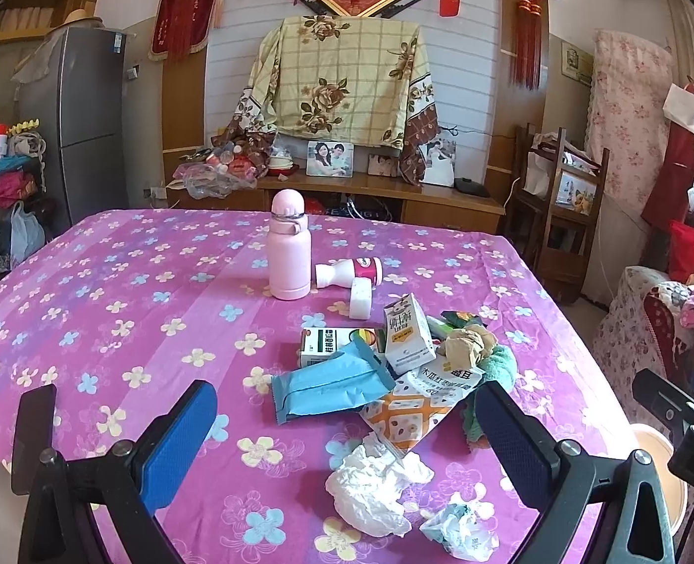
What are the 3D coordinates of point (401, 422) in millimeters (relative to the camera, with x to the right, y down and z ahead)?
(49, 125, 249)

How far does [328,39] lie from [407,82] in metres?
0.485

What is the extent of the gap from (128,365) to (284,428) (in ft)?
0.758

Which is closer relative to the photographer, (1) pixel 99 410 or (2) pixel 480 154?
(1) pixel 99 410

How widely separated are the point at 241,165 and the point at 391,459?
5.053ft

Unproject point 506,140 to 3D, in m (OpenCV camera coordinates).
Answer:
(0.963, -0.869, 1.520)

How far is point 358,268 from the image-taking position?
0.497 meters

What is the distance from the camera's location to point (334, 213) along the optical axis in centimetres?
158.4

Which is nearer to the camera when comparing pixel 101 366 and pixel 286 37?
pixel 101 366

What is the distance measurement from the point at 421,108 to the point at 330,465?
1.570 metres

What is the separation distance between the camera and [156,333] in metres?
0.378

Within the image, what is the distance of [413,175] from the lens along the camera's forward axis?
1.557 metres

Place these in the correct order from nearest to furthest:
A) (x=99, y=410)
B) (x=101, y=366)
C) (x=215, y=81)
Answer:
(x=99, y=410) → (x=101, y=366) → (x=215, y=81)

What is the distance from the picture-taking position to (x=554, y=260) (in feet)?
4.232

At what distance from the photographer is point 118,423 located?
239mm

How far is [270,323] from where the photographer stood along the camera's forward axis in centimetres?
42.3

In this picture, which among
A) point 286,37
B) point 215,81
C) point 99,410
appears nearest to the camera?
point 99,410

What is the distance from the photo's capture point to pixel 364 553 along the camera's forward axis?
0.169m

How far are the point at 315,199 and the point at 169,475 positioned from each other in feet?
5.265

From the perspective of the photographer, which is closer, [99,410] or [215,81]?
[99,410]

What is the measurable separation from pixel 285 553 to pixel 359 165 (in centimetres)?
177.4

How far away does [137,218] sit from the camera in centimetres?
80.2

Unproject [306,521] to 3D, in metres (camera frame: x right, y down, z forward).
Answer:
(-0.033, 0.197, 0.192)
